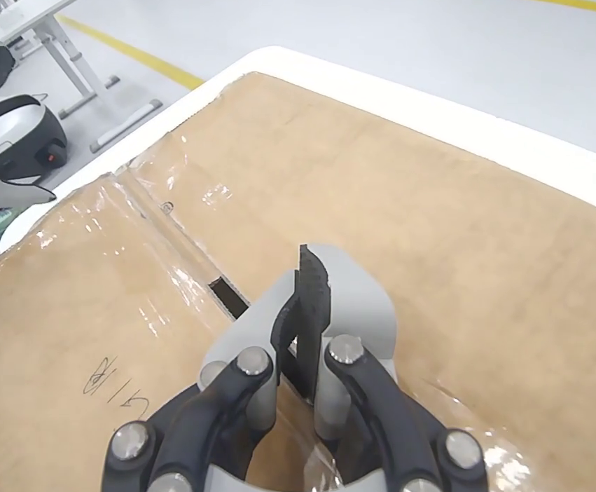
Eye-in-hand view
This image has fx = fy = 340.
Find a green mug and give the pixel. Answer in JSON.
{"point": null}

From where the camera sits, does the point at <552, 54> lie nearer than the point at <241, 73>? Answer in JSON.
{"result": false}

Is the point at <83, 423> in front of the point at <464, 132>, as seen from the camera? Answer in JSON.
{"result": true}

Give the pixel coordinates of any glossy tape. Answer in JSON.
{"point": [183, 244]}

